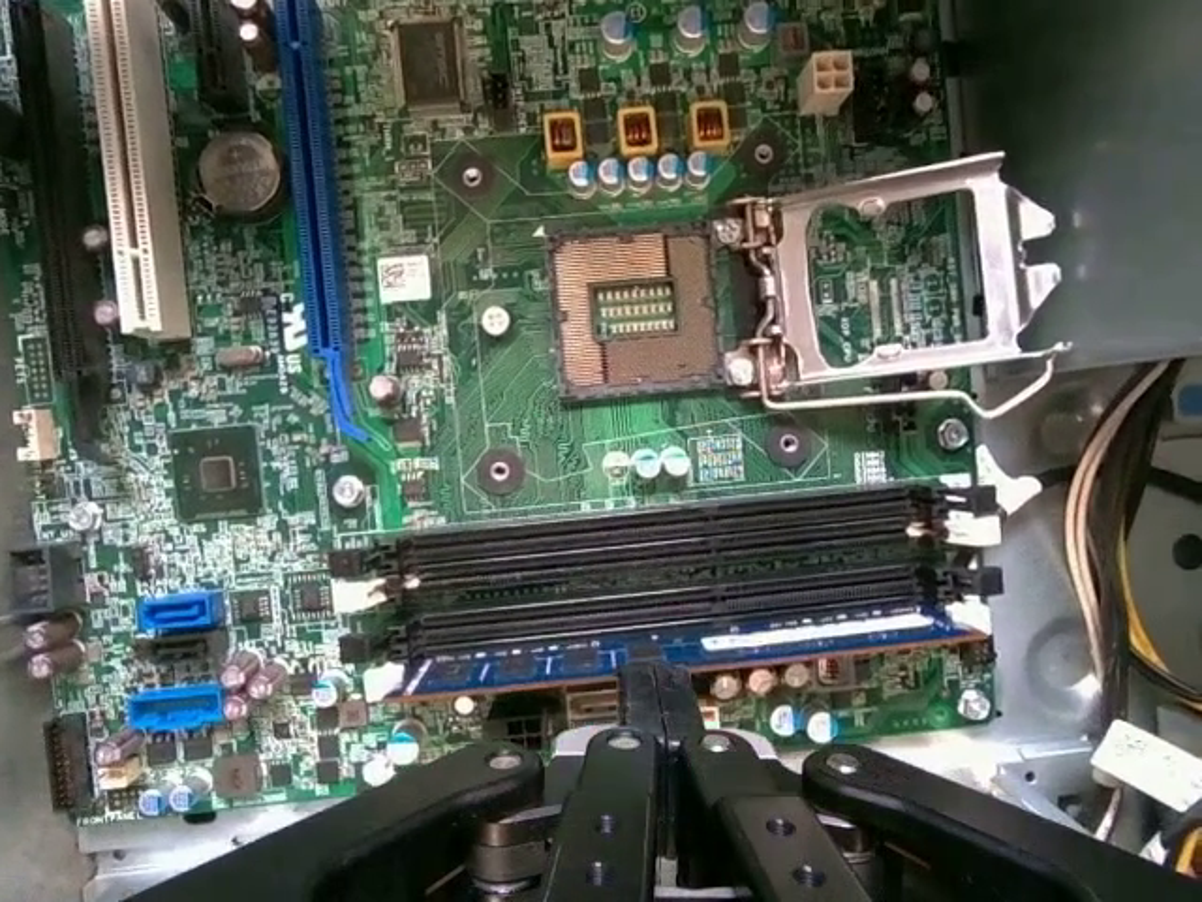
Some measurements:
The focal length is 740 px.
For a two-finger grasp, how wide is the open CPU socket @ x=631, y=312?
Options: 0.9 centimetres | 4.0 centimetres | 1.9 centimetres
4.0 centimetres
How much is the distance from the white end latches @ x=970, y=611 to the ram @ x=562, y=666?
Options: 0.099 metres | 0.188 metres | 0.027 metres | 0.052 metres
0.099 metres
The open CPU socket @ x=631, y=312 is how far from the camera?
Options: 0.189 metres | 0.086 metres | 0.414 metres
0.189 metres
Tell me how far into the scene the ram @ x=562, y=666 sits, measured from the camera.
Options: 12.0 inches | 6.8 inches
6.8 inches
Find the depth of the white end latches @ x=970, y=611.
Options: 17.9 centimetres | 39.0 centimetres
17.9 centimetres
